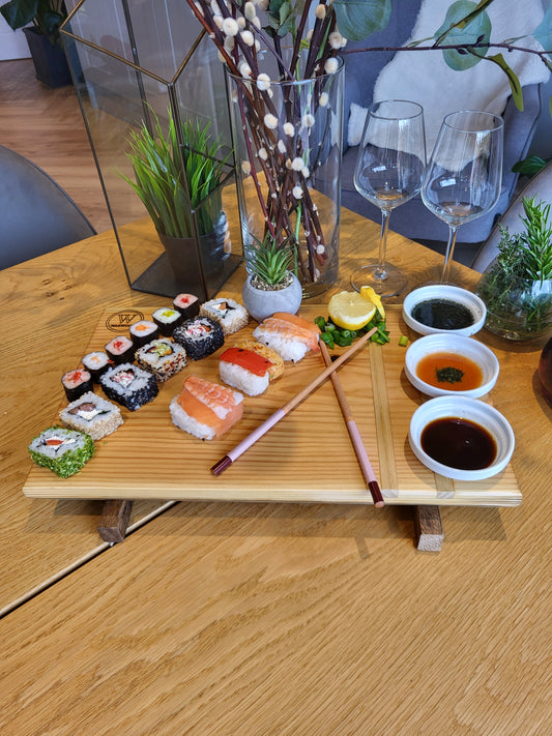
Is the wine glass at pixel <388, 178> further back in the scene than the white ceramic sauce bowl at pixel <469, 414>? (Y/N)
Y.
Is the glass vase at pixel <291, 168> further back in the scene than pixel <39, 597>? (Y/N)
Y.
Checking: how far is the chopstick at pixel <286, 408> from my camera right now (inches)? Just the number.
26.9
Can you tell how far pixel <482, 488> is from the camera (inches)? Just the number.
24.5
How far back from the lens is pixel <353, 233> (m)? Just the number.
0.979
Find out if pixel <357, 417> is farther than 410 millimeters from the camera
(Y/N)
Y.
